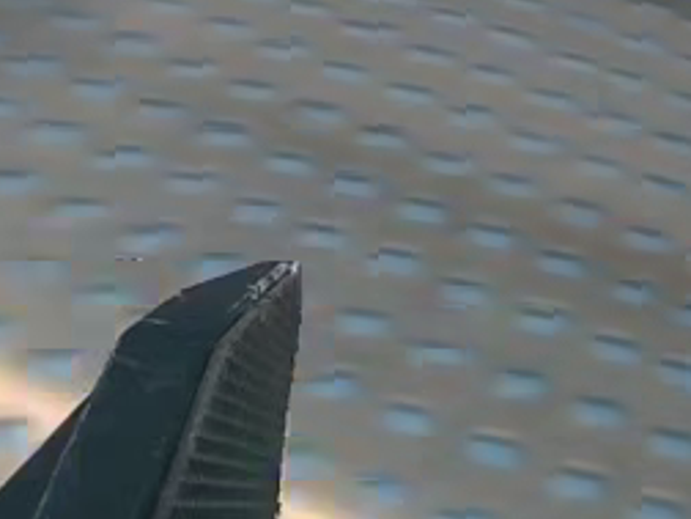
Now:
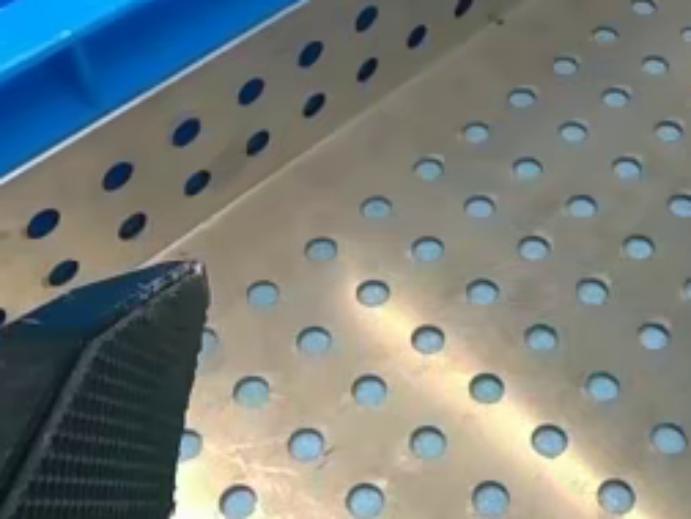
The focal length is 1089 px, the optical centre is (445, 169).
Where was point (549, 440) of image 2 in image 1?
hidden
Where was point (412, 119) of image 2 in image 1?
out of view
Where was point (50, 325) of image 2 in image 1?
on the gripper
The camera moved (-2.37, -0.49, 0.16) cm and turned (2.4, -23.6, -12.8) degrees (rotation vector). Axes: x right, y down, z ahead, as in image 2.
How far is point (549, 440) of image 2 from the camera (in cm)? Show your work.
Match in image 1: hidden, so can't triangulate
Depth ≈ 20.8 cm
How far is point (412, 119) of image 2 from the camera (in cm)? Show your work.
Match in image 1: out of view, so can't triangulate
Depth ≈ 26.1 cm
